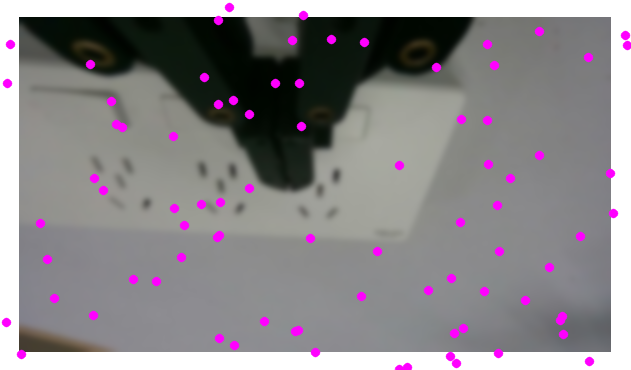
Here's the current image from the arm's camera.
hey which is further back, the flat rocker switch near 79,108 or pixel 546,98 pixel 546,98
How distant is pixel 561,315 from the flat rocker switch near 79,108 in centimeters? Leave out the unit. 37.6
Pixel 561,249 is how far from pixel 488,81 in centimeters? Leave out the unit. 15.1
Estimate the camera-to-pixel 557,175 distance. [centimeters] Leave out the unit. 16.0
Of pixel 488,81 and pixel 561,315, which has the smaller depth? pixel 488,81
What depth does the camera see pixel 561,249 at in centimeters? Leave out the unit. 20.4
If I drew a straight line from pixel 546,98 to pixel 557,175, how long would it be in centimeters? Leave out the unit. 5.2
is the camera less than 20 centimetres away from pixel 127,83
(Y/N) Y
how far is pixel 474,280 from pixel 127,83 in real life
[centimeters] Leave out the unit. 25.1
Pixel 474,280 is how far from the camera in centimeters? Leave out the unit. 23.2
